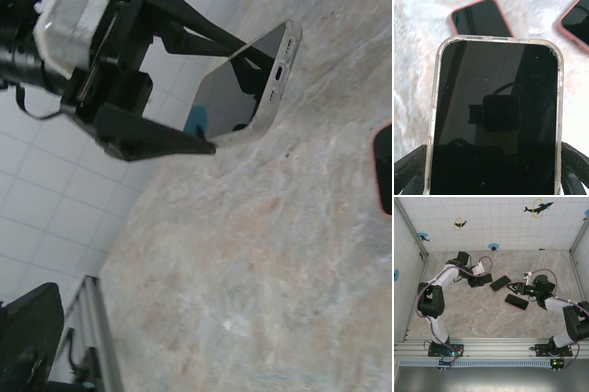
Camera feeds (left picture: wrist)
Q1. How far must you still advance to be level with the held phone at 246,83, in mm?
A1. Around 163 mm to go.

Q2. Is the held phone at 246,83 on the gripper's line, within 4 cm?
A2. Yes.

